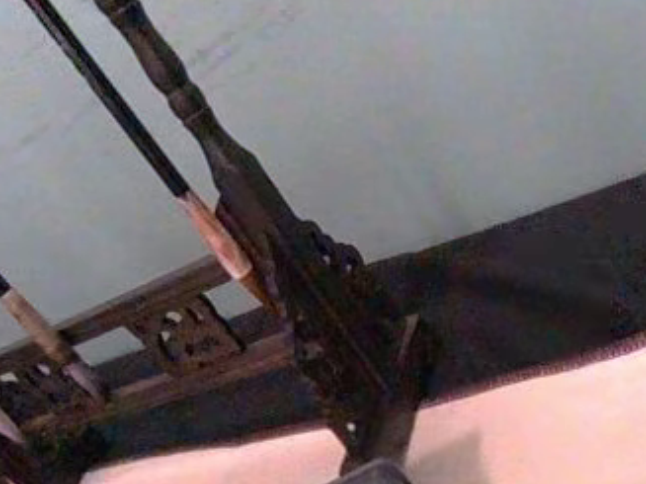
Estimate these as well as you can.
how far is the surface at [145, 451] from the surface at [593, 176] in real life
A: 7.5 cm
B: 15.0 cm
C: 30.0 cm
D: 59.9 cm
C
How far does the camera sit from the surface at [145, 451]?
A: 46.0 cm
B: 29.2 cm
A
Work out which of the surface at [38, 222] and the surface at [172, 386] is closer to the camera.
A: the surface at [172, 386]
B: the surface at [38, 222]
A
